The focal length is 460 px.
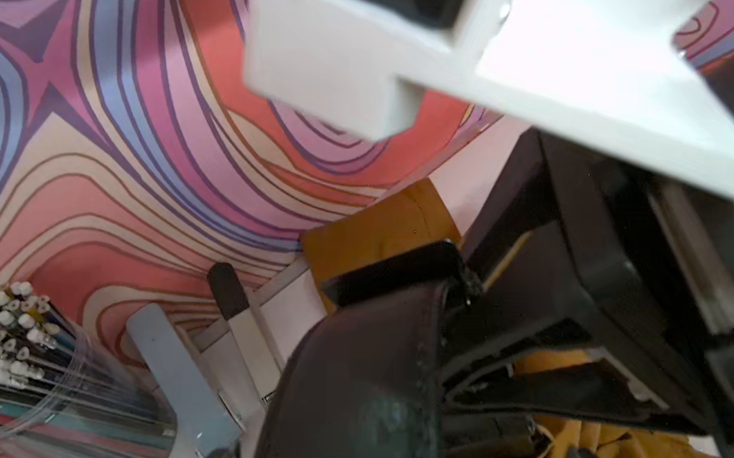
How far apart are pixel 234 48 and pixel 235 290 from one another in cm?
21.7

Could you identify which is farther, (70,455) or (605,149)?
(70,455)

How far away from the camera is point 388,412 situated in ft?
0.266

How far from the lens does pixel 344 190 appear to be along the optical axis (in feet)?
1.930

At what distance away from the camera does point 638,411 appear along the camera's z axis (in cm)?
11.5

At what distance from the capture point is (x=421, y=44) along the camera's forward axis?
0.220 ft

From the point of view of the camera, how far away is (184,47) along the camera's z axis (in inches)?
15.74

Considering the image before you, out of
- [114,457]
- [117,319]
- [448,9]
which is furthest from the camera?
[117,319]

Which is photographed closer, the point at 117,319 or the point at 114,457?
the point at 114,457

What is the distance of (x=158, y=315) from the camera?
461 millimetres

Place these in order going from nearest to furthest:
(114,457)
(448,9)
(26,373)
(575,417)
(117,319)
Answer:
(448,9)
(575,417)
(26,373)
(114,457)
(117,319)

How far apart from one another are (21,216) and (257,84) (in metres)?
0.389

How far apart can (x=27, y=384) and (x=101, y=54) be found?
8.80 inches

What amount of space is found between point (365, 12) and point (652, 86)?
4.9 cm

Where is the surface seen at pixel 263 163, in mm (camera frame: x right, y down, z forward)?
(-107, -66, 500)

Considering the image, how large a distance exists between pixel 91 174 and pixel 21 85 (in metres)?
0.079

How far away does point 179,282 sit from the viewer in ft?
1.628

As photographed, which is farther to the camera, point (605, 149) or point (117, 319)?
point (117, 319)

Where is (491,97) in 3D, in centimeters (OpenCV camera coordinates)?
(1.9, -1.9, 7.0)

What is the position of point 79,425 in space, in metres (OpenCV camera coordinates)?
(-0.205, 0.132, 0.353)

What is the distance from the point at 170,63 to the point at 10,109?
0.116 meters

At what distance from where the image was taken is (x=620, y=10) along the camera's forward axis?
7.5cm

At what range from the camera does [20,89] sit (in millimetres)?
343
